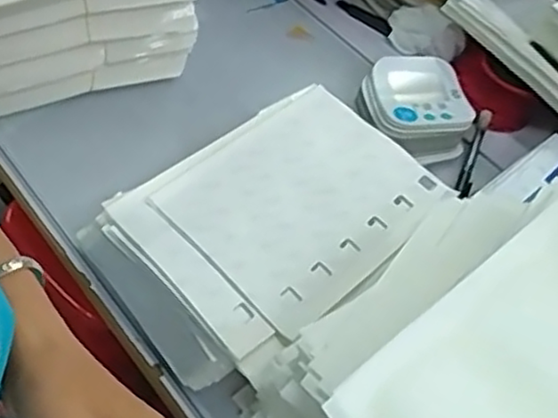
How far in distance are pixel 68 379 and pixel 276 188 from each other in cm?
31.2

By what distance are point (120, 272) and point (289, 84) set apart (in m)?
0.298

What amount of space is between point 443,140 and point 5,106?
0.429 meters

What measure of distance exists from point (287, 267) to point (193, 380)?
0.117m

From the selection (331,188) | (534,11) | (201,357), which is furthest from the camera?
(534,11)

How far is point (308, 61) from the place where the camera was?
0.769 meters

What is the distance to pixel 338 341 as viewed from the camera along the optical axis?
467 millimetres

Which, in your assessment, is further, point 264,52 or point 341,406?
point 264,52

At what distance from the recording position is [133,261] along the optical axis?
0.558 metres

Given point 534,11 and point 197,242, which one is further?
point 534,11

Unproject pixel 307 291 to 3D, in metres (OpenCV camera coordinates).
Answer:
(0.020, 0.065, 0.565)

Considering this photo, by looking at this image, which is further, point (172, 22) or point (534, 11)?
point (534, 11)

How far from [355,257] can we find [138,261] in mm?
179

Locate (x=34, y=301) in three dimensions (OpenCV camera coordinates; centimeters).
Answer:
(-12.8, 4.8, 34.7)

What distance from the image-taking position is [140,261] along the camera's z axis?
0.553 m

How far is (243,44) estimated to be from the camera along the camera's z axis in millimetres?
769

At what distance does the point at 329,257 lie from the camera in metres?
0.587

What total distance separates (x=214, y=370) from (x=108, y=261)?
13.1cm

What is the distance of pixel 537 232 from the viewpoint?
471 millimetres

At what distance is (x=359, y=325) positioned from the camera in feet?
1.551

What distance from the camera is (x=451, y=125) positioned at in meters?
0.714

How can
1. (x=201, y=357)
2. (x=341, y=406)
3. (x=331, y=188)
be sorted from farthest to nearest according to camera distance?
(x=331, y=188) → (x=201, y=357) → (x=341, y=406)

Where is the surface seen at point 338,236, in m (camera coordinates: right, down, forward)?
(0.046, 0.022, 0.596)
